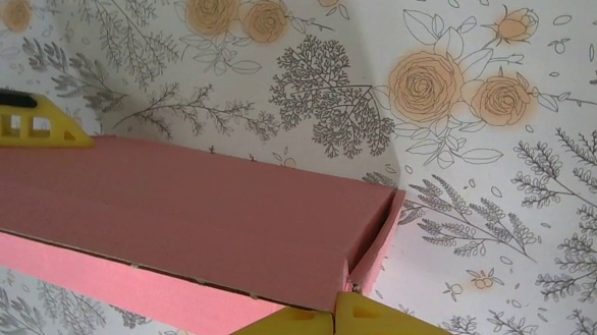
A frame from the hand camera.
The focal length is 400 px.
**Question:** What is the lateral distance, with direction, from the gripper tips to the paper box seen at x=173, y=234, in centimeters? No need to be exact.
**Answer:** 4 centimetres to the left.

**Question:** Teleop check — nudging the hand 3.4 centimetres forward, would it still be short of the paper box?
**Answer:** No.

